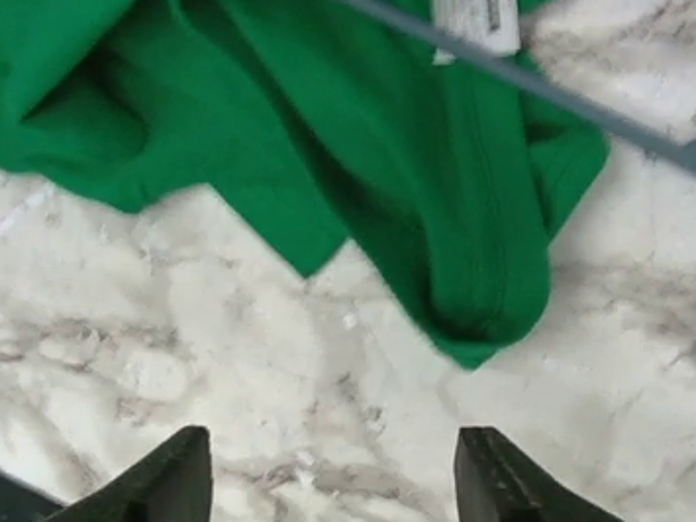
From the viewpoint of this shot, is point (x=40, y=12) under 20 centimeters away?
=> No.
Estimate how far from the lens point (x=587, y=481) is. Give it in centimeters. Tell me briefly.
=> The camera sees point (x=587, y=481) at a depth of 29 centimeters.
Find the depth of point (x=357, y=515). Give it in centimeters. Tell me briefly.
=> From the lens, point (x=357, y=515) is about 33 centimeters away.
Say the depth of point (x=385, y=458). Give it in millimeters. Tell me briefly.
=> Measured from the camera, point (x=385, y=458) is 322 millimeters away.
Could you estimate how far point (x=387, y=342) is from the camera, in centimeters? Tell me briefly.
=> Point (x=387, y=342) sits 31 centimeters from the camera.
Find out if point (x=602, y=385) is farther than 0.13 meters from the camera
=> Yes.
